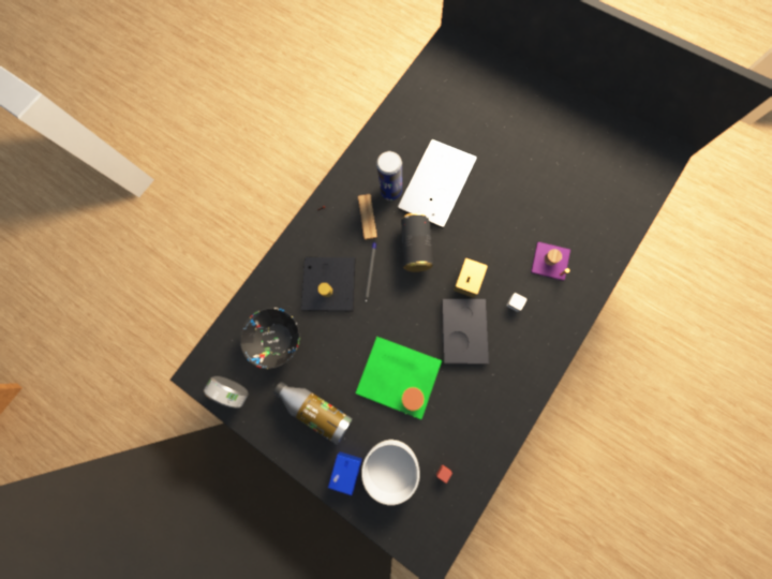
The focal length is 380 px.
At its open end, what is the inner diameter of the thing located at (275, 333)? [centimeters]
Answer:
13 centimeters
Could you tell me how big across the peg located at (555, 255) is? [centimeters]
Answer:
3 centimeters
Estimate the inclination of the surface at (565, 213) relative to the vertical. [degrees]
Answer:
90°
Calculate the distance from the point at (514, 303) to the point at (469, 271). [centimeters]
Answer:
12 centimeters
